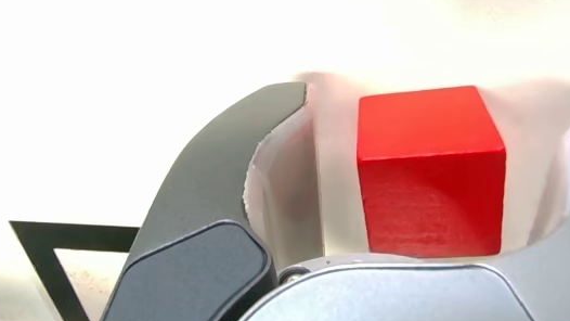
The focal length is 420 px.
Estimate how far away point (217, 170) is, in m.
0.085
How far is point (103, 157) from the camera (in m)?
0.182
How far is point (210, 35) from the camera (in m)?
0.148
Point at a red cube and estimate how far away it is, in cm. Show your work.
Location: (429, 146)
Opposite edges: (359, 172), (505, 172)
Span in pixels = 505 - 359 = 146 px
Physical span ~ 3.9 cm
Distance = focal length * physical span / span in pixels = 420 * 3.9 / 146 = 11.2 cm
